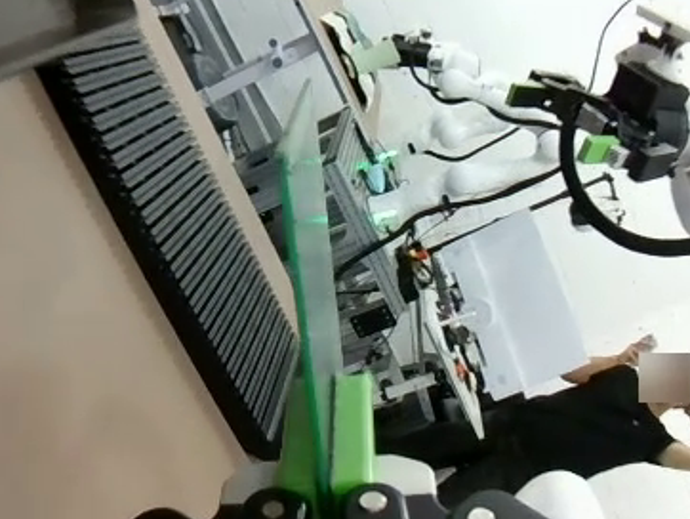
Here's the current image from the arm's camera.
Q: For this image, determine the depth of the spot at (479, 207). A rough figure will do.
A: 2.7 m
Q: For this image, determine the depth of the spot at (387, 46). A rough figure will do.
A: 2.5 m
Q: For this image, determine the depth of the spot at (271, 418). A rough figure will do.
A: 0.6 m
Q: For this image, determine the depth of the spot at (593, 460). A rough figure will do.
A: 2.6 m
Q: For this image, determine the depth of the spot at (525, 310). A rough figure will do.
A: 2.6 m
